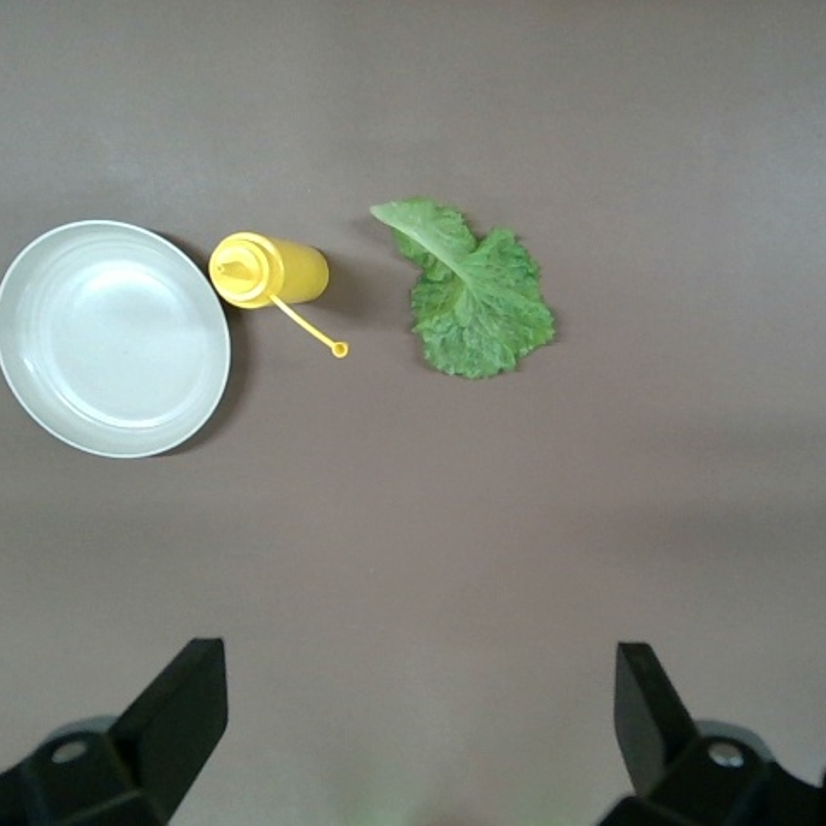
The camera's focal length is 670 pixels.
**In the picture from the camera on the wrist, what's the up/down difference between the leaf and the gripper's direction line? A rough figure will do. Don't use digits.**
Nine centimetres up

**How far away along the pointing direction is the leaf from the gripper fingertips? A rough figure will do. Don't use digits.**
Forty centimetres

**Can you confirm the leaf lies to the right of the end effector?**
Yes

